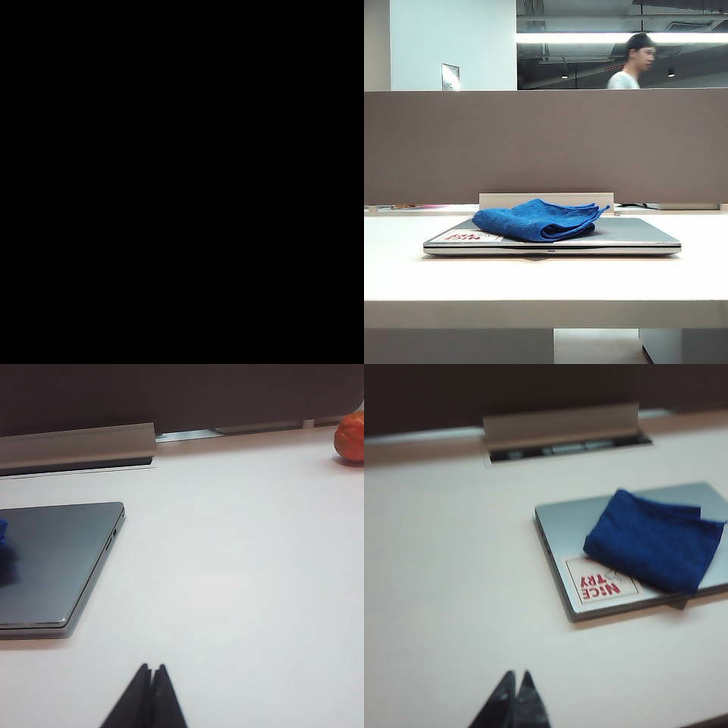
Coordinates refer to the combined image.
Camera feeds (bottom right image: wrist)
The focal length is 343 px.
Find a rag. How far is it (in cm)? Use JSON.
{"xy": [653, 540], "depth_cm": 48.7}
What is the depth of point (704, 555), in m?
0.466
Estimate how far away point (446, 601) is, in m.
0.447
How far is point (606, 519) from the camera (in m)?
0.501
